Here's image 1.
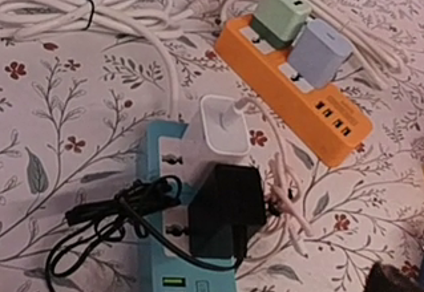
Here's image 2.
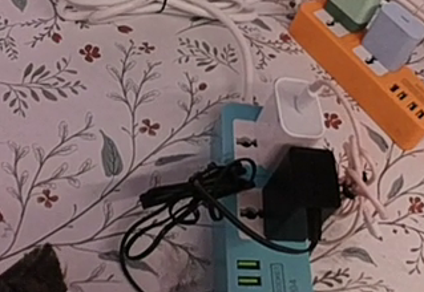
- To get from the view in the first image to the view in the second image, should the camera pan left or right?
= left
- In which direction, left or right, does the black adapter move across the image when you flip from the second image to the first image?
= left
